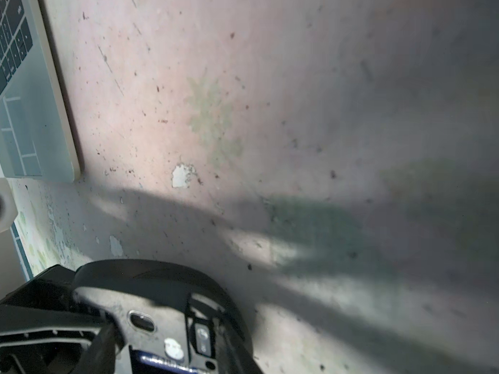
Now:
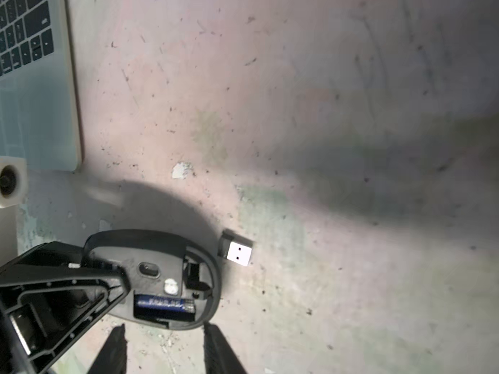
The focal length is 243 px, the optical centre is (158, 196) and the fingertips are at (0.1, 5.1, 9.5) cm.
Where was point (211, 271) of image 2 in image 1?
[230, 329]
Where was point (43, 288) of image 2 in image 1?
[20, 340]
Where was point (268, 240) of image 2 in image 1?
[326, 290]
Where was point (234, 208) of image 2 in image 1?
[263, 233]
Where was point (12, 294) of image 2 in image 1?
out of view
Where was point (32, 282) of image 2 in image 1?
[7, 333]
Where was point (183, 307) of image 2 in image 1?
out of view
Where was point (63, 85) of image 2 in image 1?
[48, 82]
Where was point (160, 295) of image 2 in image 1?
[162, 356]
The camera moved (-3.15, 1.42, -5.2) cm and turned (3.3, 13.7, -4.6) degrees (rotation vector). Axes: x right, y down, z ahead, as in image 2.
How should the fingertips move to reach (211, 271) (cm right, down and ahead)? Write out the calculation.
Match in image 1: (230, 329)
Lens distortion: small
Corrected for the turn = (230, 329) rotated by (-3.3, -13.7, 4.6) degrees = (160, 346)
Shift in y = 346 − 271 = 75 px
Pixels from centre = 346 − 196 = 150 px
Depth = (focal length × move down − pixels from centre × move ahead) / shift = (243 × 1.42 − 150 × (-5.2)) / 75 = (345.06 − (-780)) / 75 = 1125.06 / 75 = 15.0 cm
Right of the camera ≈ 3.2 cm
Down from the camera ≈ 4.2 cm
From the fingertips = (right, down, depth) − fingertips = (3.2, 4.2, 15.0) − (0.1, 5.1, 9.5) = (3.1, -0.9, 5.5) cm
Between the fingers? no
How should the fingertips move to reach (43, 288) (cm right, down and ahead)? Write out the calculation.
Match in image 1: (20, 340)
Lens distortion: small
Corrected for the turn = (20, 340) rotated by (-3.3, -13.7, 4.6) degrees = (-95, 375)
Shift in x = -95 − 43 = -138 px
Pixels from centre = -95 − 158 = -253 px
Depth = (focal length × move right − pixels from centre × move ahead) / shift = (243 × (-3.15) − (-253) × (-5.2)) / (-138) = (-765.45 − 1315.6) / (-138) = -2081.05 / (-138) = 15.1 cm
Right of the camera ≈ -7.2 cm
Down from the camera ≈ 5.3 cm
From the fingertips = (right, down, depth) − fingertips = (-7.2, 5.3, 15.1) − (0.1, 5.1, 9.5) = (-7.3, 0.2, 5.6) cm
Between the fingers? no
